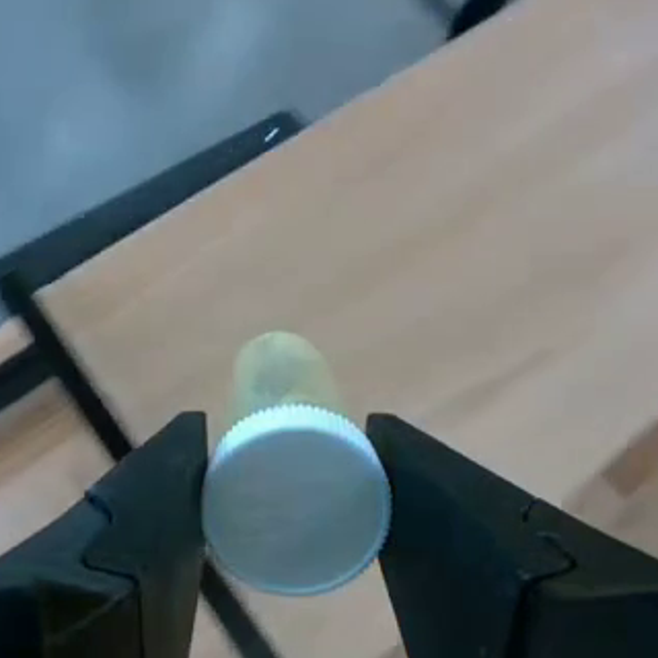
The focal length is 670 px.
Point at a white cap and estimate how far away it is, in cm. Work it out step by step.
Position in the image: (290, 494)
Opposite edges: (296, 406), (296, 593)
Size in pixels = 593 - 406 = 187 px
Actual size: about 2.7 cm
Depth = focal length * actual size / size in pixels = 670 * 2.7 / 187 = 9.7 cm
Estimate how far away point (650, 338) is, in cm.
29.1
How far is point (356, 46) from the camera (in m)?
1.488
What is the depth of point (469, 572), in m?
0.070
